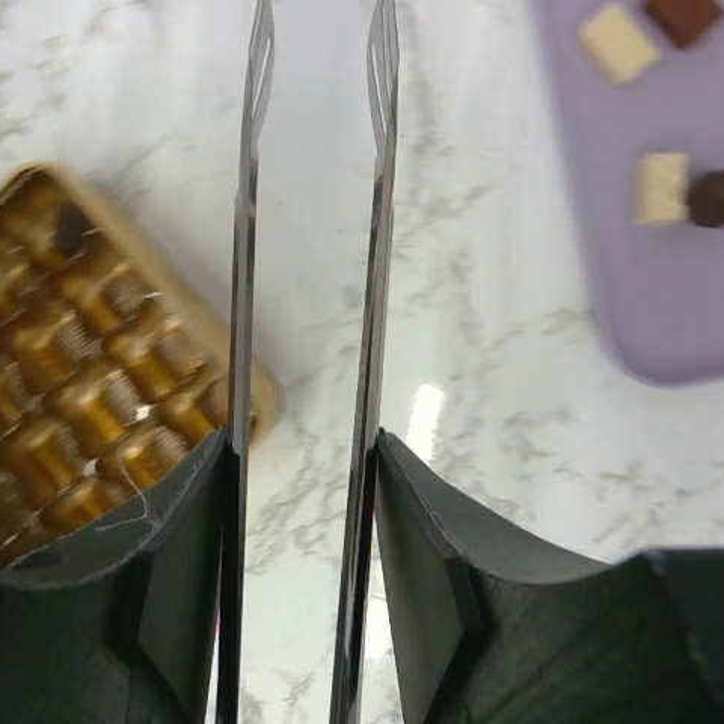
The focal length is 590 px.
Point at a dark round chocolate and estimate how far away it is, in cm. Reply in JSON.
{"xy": [721, 195], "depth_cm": 29.1}
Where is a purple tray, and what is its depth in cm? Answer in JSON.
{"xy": [694, 302], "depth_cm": 31.2}
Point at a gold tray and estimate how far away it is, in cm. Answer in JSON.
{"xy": [41, 376], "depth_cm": 32.4}
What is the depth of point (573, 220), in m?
0.32
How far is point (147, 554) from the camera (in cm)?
7.4
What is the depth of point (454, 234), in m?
0.33
